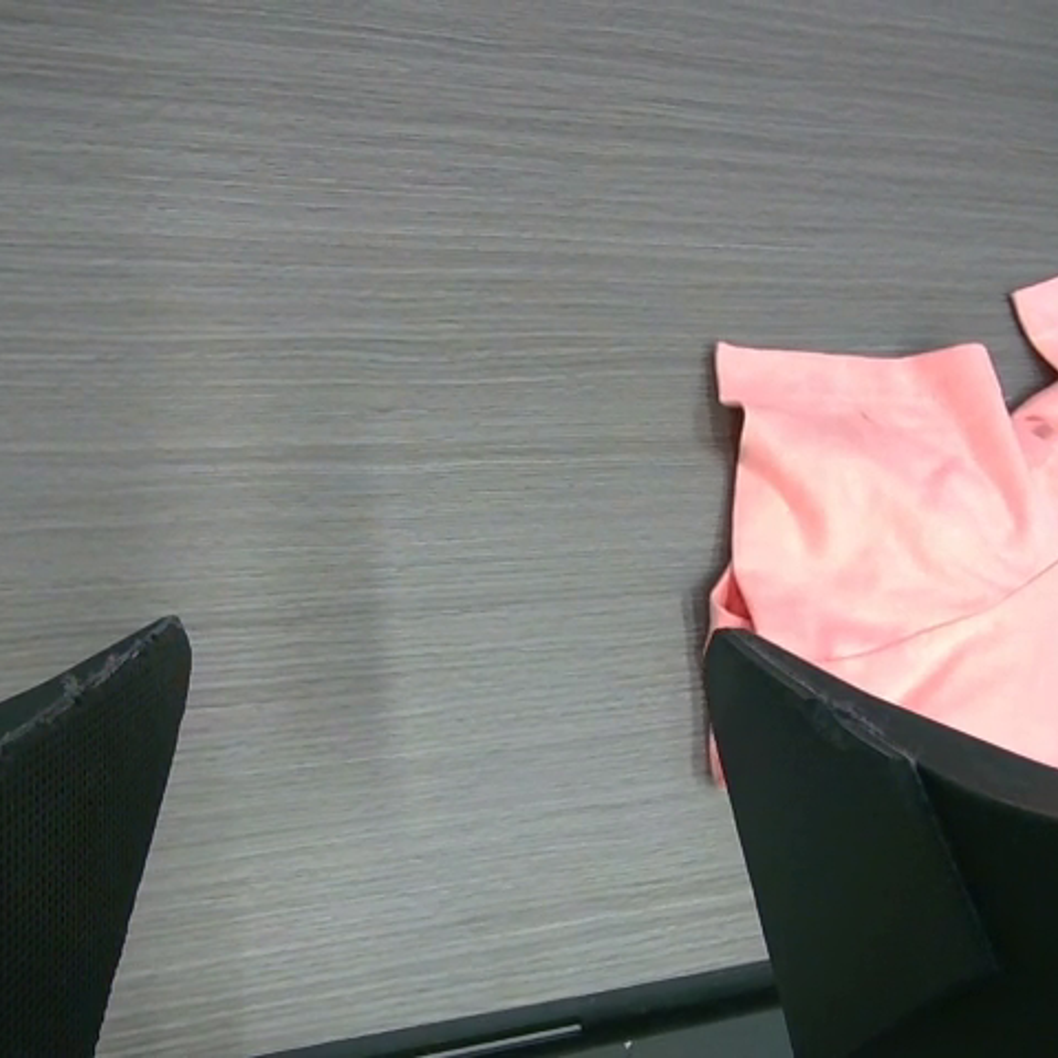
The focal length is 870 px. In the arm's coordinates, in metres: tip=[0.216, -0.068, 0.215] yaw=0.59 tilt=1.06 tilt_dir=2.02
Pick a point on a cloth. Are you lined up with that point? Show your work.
Cloth: at (964, 556)
Where the gripper would land if lowered straight down: (331, 662)
Gap right in the picture ≈ 0.292 m
Gap up in the picture ≈ 0.049 m
Picture right, in the arm's axes = (cos(yaw), sin(yaw)) = (cos(0.59), sin(0.59)) = (0.831, 0.556)
Picture up, in the arm's axes = (-sin(yaw), cos(yaw)) = (-0.556, 0.831)
Move = gap right × picture right + gap up × picture up = 0.292 × (0.831, 0.556) + 0.049 × (-0.556, 0.831) = (0.215, 0.203) m
Target = tip + move = (0.216, -0.068) + (0.215, 0.203) = (0.431, 0.135) m
Distance to move = √(0.215² + 0.203²) = 0.296 m
Lined up (within 0.02 m)? 0.296 ≥ 0.02, so no
